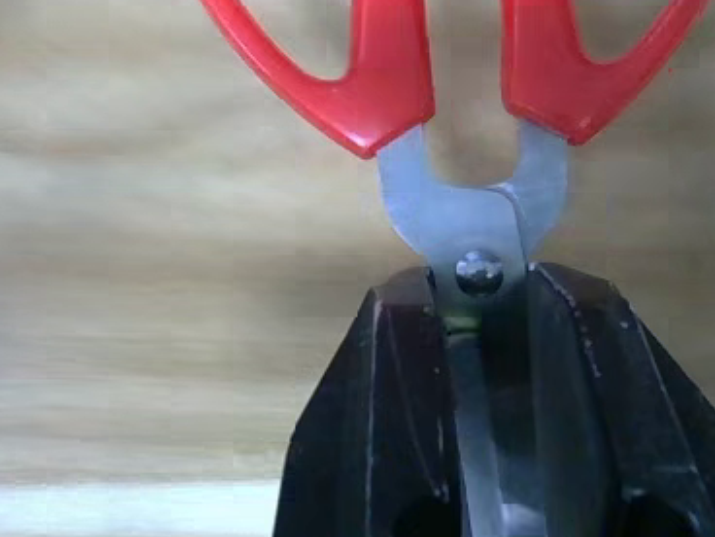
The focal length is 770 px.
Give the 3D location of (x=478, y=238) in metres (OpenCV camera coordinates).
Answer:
(0.016, -0.004, 0.098)

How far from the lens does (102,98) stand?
0.140 meters

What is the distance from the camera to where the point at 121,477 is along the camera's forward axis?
0.405 ft

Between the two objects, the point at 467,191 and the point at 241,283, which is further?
the point at 241,283

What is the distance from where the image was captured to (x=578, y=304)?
0.272ft

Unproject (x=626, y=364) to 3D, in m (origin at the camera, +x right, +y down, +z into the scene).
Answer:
(0.026, 0.009, 0.074)

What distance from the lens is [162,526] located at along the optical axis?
0.397 ft

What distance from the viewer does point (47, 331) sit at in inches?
5.13

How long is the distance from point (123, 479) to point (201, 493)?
1.3cm

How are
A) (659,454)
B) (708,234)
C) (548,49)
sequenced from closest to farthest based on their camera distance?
(659,454), (548,49), (708,234)

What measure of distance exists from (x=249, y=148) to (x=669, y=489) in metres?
0.091

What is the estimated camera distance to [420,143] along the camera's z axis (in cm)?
9.8

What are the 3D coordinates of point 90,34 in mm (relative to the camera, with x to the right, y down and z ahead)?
(-49, -44, 143)

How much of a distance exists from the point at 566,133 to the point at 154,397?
0.075 m

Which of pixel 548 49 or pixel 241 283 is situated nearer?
pixel 548 49

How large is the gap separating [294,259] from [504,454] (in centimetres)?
4.8

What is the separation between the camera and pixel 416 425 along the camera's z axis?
0.228ft

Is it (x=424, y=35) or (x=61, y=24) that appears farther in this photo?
(x=61, y=24)

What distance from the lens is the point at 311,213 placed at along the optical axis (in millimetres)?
128

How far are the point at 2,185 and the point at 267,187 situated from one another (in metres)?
0.048

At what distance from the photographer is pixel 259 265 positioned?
5.00 inches

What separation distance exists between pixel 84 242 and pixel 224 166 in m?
0.027

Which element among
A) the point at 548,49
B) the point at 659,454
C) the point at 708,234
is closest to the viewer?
the point at 659,454
